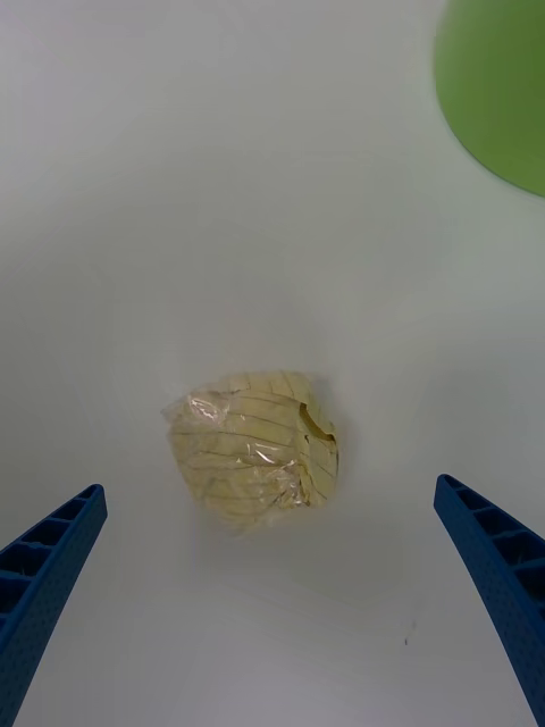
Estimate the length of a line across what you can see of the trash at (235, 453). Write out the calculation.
Actual size ≈ 6.3 cm
Edges: (180, 472), (331, 421)
Size in pixels = √((331 - 180)² + (472 - 421)²) = 159 px
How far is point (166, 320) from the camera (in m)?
0.225
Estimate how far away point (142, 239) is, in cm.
23.0
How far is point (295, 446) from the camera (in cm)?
15.9
